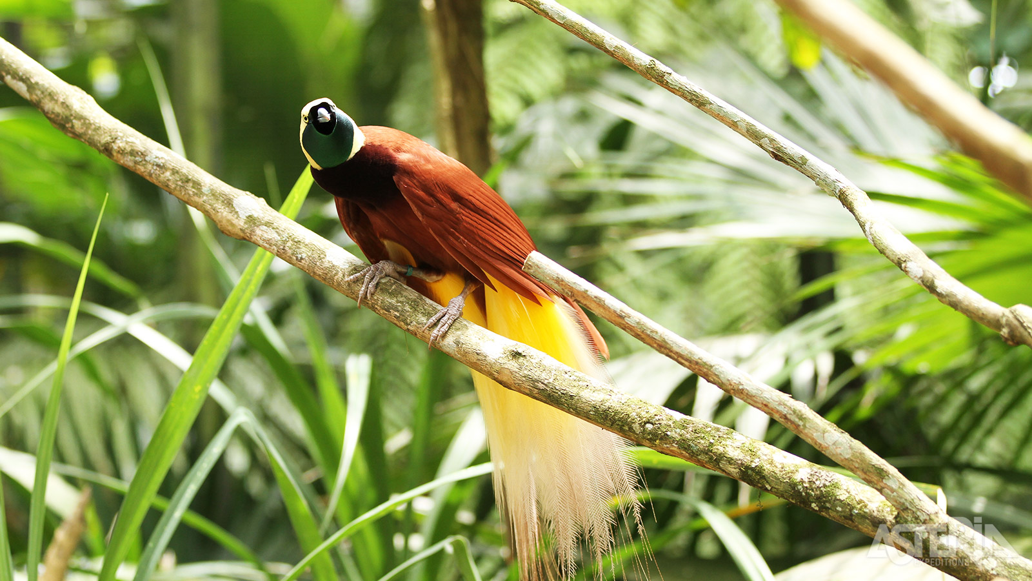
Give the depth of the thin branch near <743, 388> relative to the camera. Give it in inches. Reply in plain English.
The z-distance from the camera to the thin branch near <743, 388> is 22.8 inches.

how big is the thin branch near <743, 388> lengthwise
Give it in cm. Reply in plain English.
End to end, the thin branch near <743, 388> spans about 34.0 centimetres.

